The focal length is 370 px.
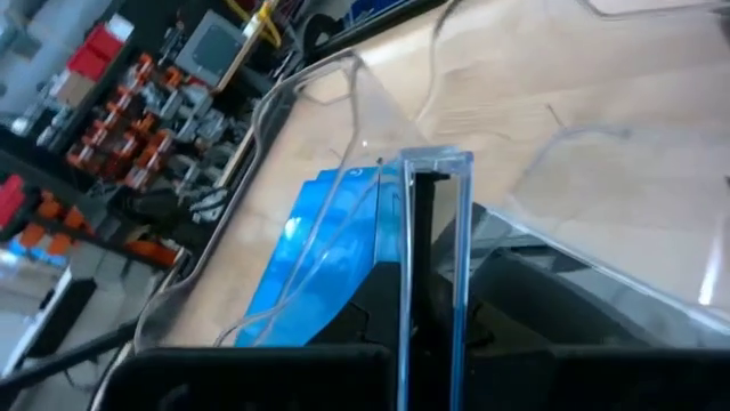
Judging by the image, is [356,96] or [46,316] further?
[46,316]

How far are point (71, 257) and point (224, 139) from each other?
110.8 centimetres

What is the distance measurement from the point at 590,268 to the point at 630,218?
3.1 cm

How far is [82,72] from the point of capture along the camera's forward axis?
66.17 inches

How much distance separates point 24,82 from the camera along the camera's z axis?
349.8 centimetres

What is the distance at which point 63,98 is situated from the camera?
5.558ft

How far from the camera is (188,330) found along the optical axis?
0.509 meters

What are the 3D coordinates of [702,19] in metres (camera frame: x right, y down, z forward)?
(0.186, -0.104, 0.202)

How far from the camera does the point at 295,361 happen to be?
34 mm

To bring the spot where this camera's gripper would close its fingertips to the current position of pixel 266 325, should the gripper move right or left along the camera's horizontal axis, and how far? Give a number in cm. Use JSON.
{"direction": "left", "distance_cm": 9.7}

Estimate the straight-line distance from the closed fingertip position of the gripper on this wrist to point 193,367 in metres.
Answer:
0.079

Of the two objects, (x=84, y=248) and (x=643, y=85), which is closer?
(x=643, y=85)

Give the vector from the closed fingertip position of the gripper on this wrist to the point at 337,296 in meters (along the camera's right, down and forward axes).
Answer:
(-0.034, 0.049, 0.172)

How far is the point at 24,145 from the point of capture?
48.5 cm

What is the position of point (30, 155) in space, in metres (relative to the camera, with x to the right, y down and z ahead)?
(-0.448, -0.068, 0.483)

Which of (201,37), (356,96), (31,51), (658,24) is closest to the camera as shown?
(658,24)

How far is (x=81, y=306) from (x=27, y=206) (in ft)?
8.081

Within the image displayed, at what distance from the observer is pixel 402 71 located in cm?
42.3

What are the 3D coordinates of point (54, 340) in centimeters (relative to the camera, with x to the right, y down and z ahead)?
(-316.1, 134.6, 367.0)

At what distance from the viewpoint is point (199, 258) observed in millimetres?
586

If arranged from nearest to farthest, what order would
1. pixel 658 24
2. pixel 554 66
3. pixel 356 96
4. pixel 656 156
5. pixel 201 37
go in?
pixel 656 156, pixel 658 24, pixel 554 66, pixel 356 96, pixel 201 37

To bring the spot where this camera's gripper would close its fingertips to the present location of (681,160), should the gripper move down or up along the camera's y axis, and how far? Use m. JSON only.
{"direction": "up", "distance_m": 0.041}

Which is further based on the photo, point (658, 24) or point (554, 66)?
point (554, 66)

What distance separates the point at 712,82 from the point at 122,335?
672 millimetres

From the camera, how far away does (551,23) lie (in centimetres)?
28.6

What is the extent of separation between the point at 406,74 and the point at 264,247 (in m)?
0.269

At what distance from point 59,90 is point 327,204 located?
6.552 ft
